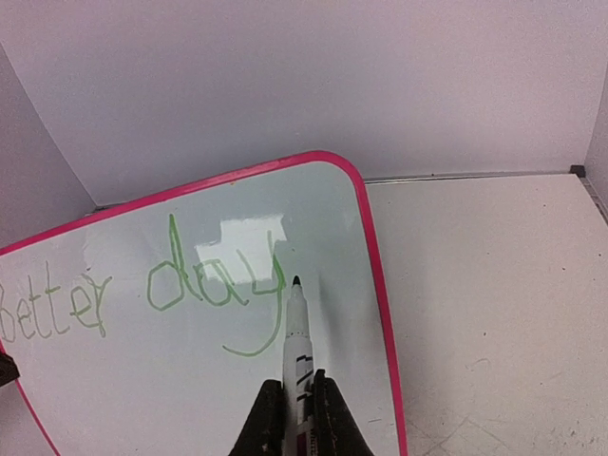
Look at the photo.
### What's nearer the camera in this picture, pixel <210, 420> or the white marker @ <296, 351>?
The white marker @ <296, 351>, I think.

### From where this photo was taken, how far away is pixel <352, 87>? Roughly is fine.
Looks like 47 centimeters.

### How far into the scene is pixel <281, 215>, counting from the camera? Roughly is fine.
18 centimeters.

